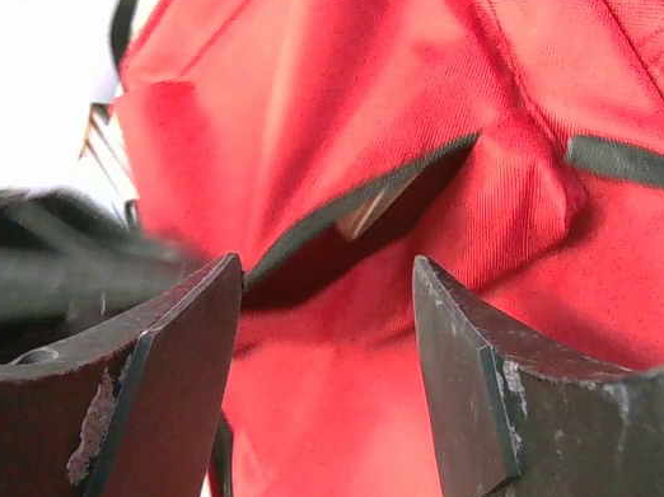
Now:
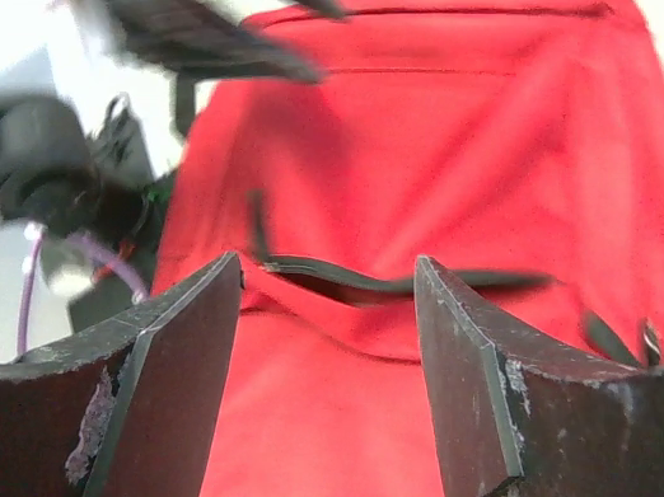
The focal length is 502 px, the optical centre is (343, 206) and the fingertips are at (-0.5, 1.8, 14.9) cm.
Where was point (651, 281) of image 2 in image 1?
[645, 33]
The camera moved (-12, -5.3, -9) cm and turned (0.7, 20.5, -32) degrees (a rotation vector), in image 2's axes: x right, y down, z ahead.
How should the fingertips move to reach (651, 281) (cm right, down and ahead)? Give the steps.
Match in image 1: (645, 33)
Lens distortion: small
Corrected for the turn = (645, 33) rotated by (-0.7, -20.5, 32) degrees = (478, 178)
Disparity in x = 478 - 651 = -173 px
Pixels from centre = 478 - 343 = 135 px
Depth = (focal length × move right - pixels from centre × move ahead) / disparity = (502 × (-12) - 135 × (-9)) / (-173) = (-6024 - (-1215)) / (-173) = -4809 / (-173) = 27.8 cm
Right of the camera ≈ 17.3 cm
Down from the camera ≈ 4.2 cm
From the fingertips = (right, down, depth) - fingertips = (17.3, 4.2, 27.8) - (-0.5, 1.8, 14.9) = (17.8, 2.4, 12.9) cm
If I closed now, would that point be between the fingertips? no
